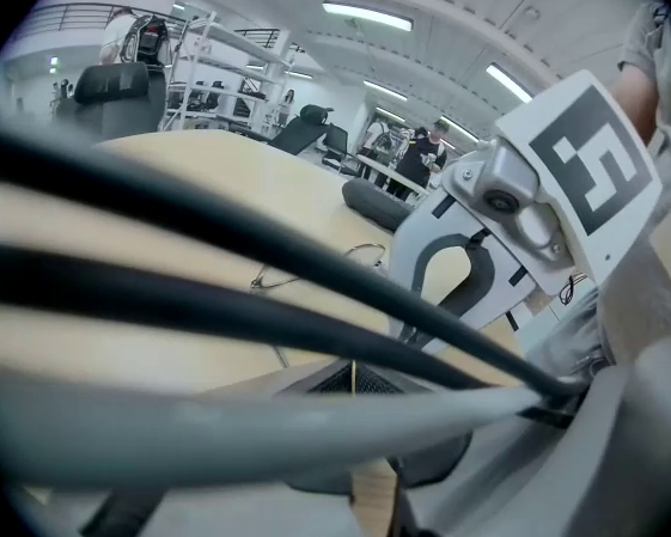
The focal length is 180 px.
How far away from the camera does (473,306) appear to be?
9.2 centimetres

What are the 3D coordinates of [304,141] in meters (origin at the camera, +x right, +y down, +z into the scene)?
(-0.248, -0.956, 1.200)

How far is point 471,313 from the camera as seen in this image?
9.2cm

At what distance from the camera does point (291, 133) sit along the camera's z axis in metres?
1.284

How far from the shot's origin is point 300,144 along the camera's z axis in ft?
3.975

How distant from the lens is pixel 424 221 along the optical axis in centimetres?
9.6

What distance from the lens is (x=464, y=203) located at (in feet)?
0.270

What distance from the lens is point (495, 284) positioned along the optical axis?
0.083 metres

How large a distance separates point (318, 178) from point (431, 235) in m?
0.442

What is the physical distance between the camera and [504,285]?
0.081 meters

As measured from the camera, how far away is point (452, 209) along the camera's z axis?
0.285 ft

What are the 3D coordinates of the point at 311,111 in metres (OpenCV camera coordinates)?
(-0.217, -1.274, 1.200)

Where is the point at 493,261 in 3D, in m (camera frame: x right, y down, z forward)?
(0.091, -0.004, 0.083)
